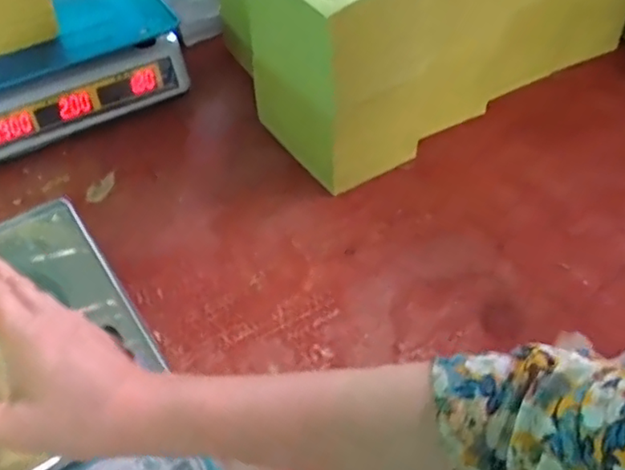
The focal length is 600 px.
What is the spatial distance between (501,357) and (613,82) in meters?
0.599

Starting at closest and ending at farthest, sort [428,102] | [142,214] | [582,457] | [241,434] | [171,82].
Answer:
[582,457] < [241,434] < [142,214] < [171,82] < [428,102]

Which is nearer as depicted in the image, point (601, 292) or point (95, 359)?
point (95, 359)

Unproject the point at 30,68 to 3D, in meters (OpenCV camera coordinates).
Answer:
(-0.341, -0.201, 0.697)

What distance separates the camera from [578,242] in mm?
629

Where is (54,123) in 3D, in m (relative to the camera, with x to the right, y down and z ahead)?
(-0.312, -0.135, 0.702)

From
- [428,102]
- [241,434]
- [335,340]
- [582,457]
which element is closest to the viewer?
[582,457]

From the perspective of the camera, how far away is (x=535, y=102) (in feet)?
2.471

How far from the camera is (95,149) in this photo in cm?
73.2

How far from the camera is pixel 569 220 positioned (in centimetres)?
64.5

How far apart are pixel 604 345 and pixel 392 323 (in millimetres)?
184

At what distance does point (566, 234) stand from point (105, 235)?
485 mm

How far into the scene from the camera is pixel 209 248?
63.0cm

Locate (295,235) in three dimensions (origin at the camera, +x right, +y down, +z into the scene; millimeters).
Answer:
(-18, 0, 632)

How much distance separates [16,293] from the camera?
360 millimetres

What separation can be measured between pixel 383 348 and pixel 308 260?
0.392 ft

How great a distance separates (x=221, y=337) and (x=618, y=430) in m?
0.354

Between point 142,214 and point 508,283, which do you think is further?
point 142,214

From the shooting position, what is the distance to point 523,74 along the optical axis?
36.27 inches

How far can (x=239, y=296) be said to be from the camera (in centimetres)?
59.7

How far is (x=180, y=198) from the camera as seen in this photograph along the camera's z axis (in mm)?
682

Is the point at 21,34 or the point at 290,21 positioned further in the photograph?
the point at 21,34

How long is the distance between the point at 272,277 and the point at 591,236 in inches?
12.90
